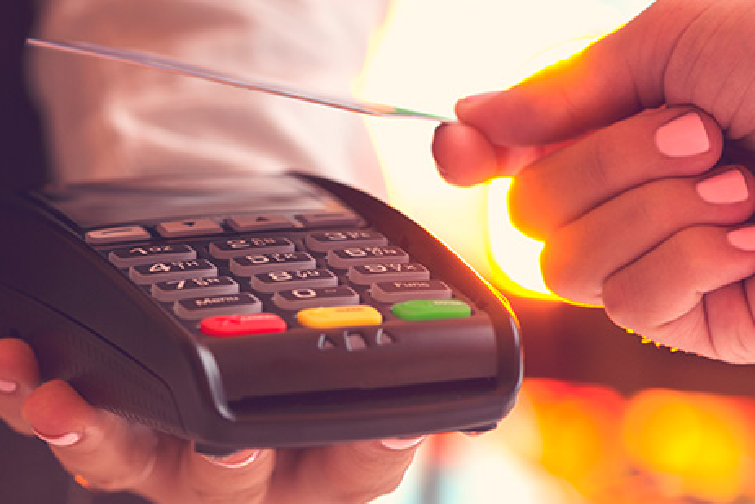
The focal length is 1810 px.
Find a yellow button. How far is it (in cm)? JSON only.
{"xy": [339, 317], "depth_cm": 31.1}
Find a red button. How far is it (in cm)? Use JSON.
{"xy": [242, 325], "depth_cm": 30.7}
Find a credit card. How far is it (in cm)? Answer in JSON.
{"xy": [232, 80], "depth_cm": 34.7}
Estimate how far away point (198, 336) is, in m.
0.305
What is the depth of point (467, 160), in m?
0.373
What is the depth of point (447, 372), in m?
0.310
